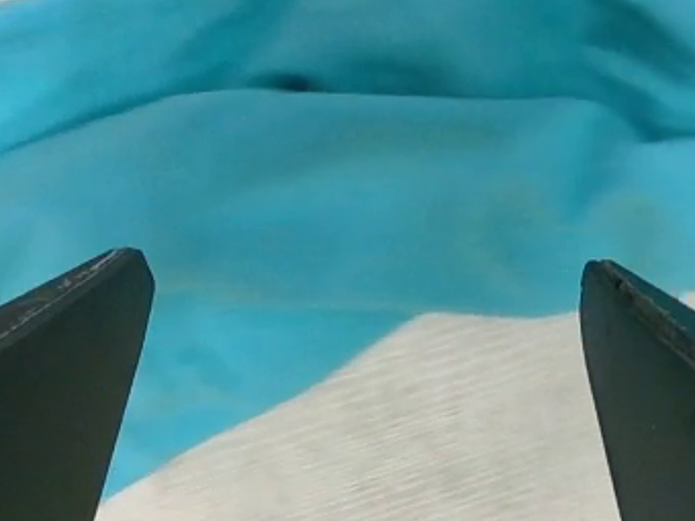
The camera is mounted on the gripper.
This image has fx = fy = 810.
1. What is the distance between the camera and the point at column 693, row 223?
approx. 20.3 cm
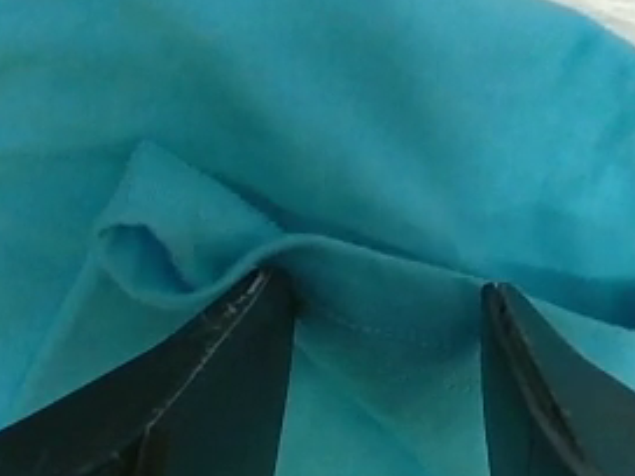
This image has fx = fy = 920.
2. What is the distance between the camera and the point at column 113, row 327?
approx. 15.3 cm
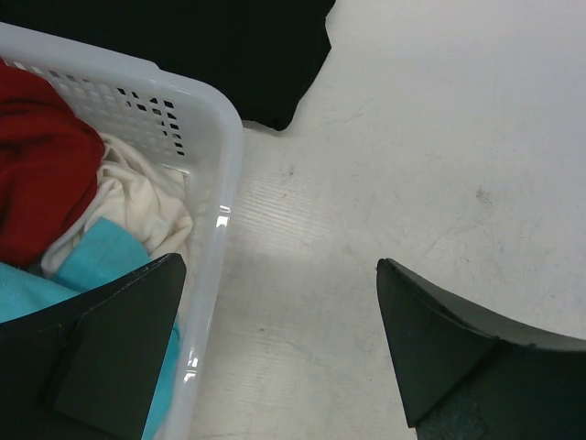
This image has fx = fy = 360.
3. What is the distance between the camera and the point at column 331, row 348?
approx. 33.3 cm
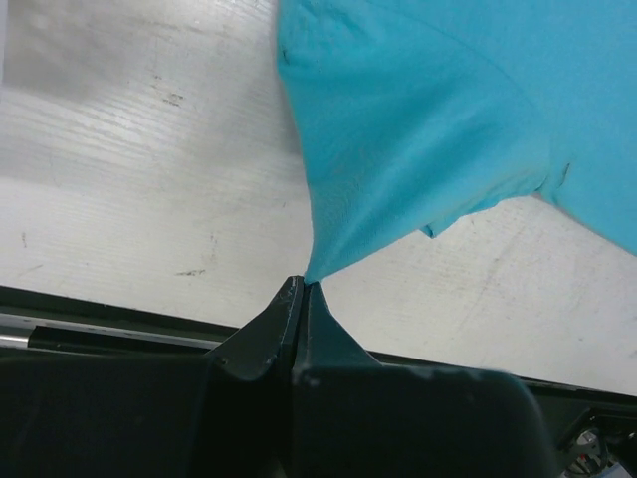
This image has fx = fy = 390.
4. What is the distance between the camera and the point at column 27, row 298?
approx. 23.7 cm
